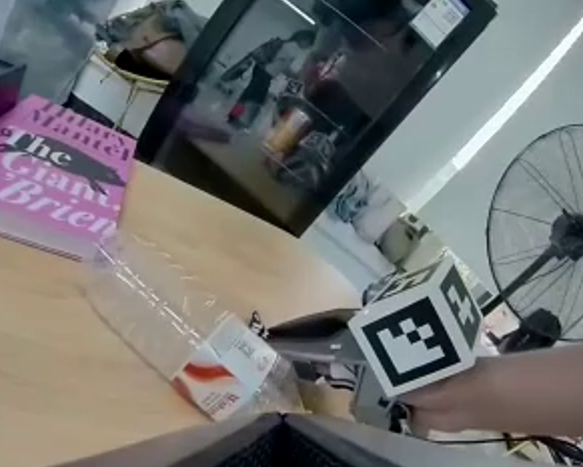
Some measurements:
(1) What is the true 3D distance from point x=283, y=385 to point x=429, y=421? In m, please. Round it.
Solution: 0.13 meters
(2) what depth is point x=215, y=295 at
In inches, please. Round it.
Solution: 13 inches
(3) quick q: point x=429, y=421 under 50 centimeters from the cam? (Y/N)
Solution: Y
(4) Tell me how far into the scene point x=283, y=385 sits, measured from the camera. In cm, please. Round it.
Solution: 22 centimeters
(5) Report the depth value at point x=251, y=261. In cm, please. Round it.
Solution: 44 centimeters
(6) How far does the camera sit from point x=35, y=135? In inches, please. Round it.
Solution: 11 inches
